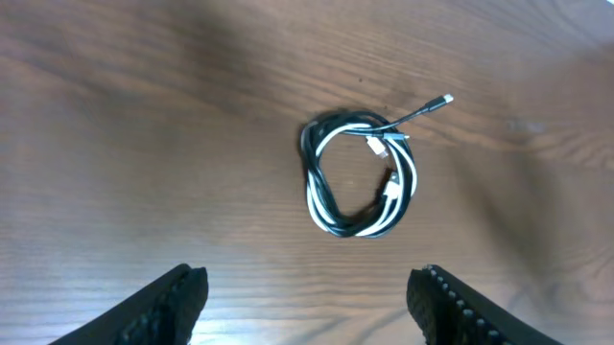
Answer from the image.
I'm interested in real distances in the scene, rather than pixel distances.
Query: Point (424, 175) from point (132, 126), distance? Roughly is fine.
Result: 29cm
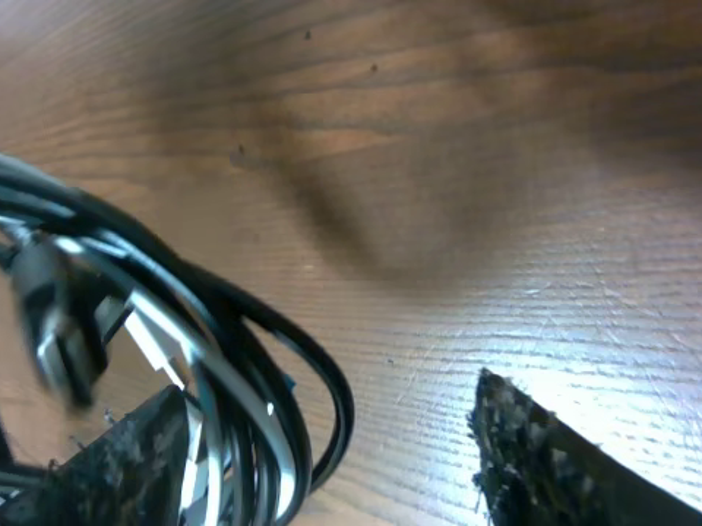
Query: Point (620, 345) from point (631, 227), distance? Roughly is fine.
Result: 4cm
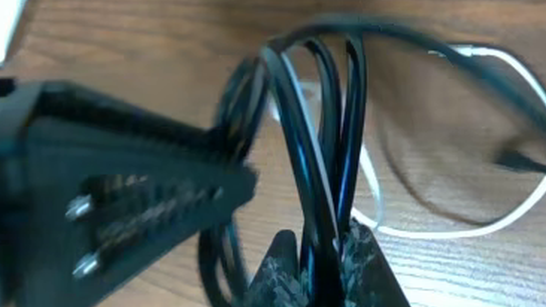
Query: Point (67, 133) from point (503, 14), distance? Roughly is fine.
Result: 23cm
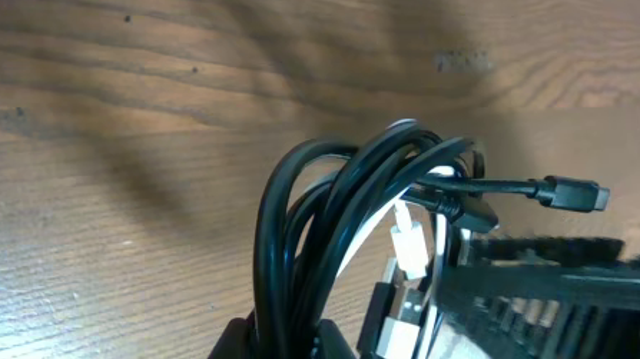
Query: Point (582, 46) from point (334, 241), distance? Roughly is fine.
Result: 57cm
